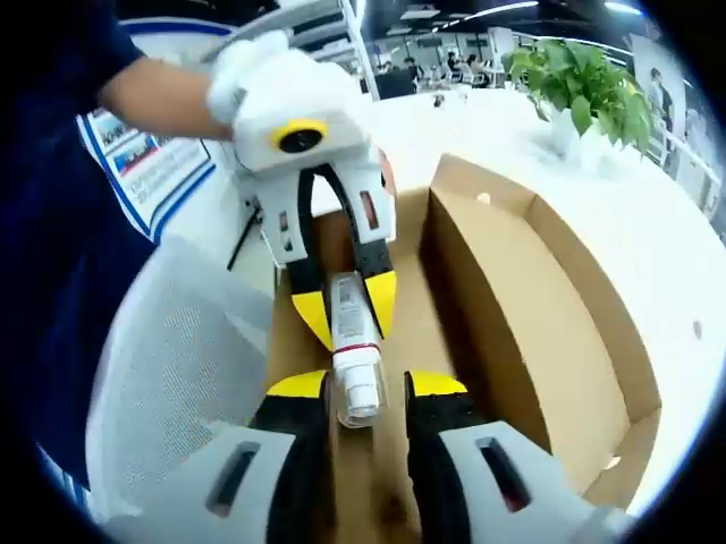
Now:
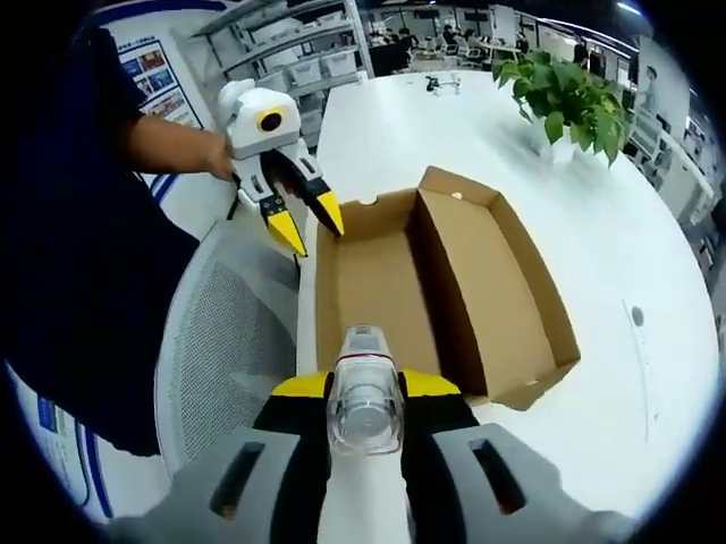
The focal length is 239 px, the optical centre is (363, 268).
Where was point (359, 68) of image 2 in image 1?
[364, 94]
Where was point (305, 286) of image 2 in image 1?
hidden
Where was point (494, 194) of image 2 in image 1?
[529, 195]
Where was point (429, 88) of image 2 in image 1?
[436, 104]
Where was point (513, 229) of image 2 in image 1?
[560, 239]
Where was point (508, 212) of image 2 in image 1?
[551, 217]
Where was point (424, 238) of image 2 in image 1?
[444, 257]
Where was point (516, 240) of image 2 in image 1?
[566, 254]
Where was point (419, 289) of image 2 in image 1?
[437, 333]
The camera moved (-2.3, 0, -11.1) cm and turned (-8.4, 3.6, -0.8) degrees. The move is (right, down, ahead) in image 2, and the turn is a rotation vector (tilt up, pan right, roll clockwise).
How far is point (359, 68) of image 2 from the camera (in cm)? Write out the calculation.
Match in image 1: (364, 94)
Lens distortion: too large to triangulate
Depth ≈ 164.4 cm
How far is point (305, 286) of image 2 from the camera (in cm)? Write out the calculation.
Match in image 1: hidden, so can't triangulate
Depth ≈ 38.9 cm
